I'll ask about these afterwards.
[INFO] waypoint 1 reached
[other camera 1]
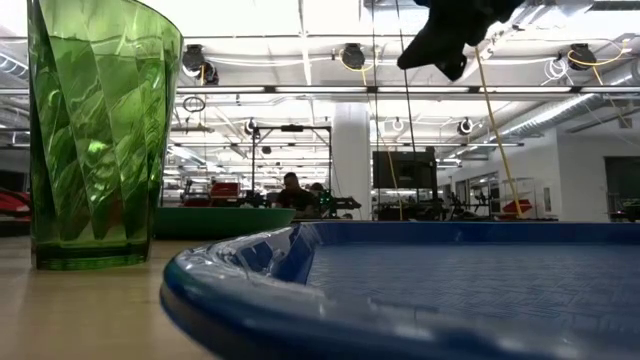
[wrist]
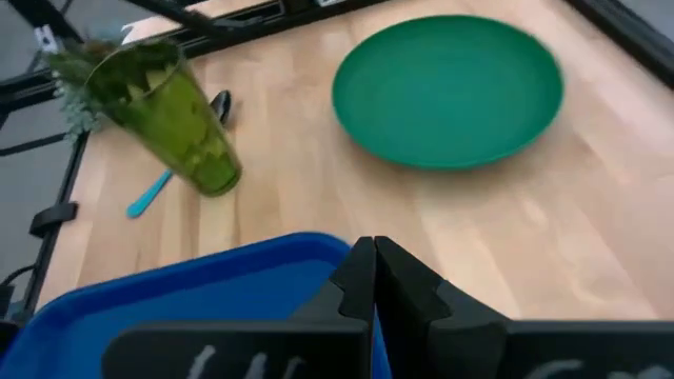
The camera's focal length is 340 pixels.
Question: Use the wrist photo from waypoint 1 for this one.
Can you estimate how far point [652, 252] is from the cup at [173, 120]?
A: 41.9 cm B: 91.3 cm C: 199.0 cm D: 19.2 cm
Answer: A

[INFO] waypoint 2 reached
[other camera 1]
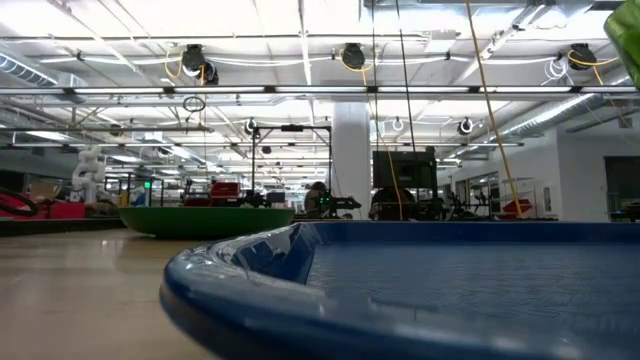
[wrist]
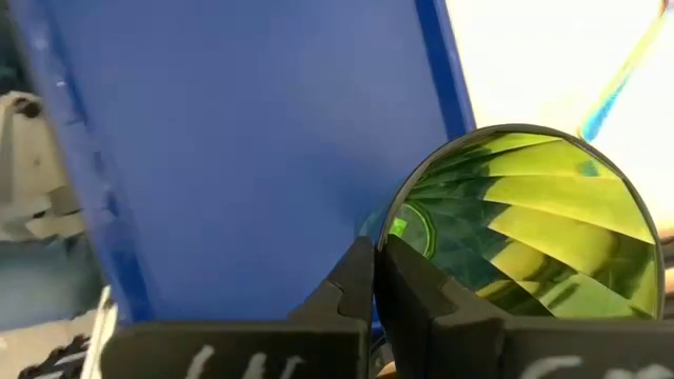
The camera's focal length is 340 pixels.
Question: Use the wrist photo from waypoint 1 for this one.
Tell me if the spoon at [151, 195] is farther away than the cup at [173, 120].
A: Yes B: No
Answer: A

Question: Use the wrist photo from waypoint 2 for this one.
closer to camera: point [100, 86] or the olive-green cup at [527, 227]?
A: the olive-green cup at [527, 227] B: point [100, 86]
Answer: A

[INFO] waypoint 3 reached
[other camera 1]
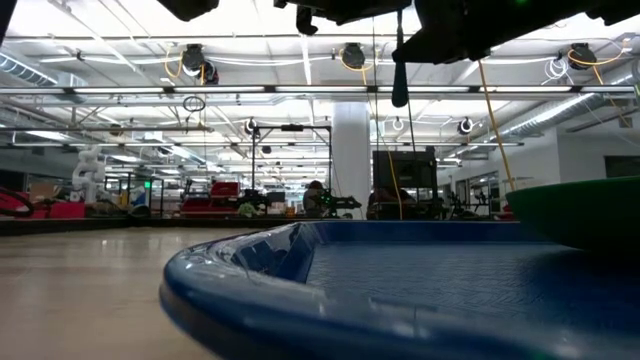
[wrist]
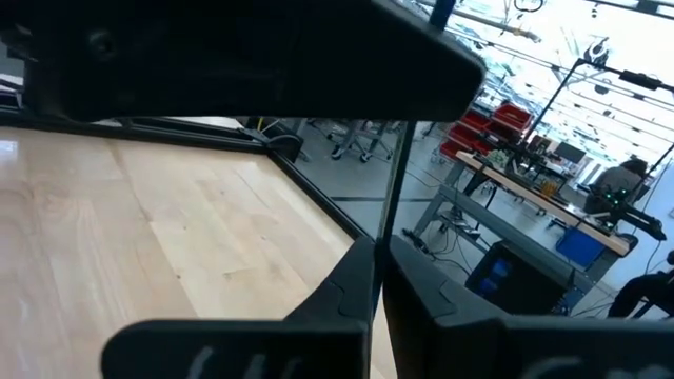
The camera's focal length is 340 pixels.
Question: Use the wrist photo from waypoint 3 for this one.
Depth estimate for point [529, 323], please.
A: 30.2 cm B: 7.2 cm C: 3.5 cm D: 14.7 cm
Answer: C

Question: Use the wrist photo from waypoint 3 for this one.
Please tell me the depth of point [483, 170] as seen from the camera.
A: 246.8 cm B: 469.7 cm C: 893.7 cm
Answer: A

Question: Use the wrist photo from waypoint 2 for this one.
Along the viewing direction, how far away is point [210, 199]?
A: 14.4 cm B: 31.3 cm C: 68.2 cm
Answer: B

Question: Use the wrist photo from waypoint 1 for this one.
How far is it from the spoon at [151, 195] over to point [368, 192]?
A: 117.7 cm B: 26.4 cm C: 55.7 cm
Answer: B

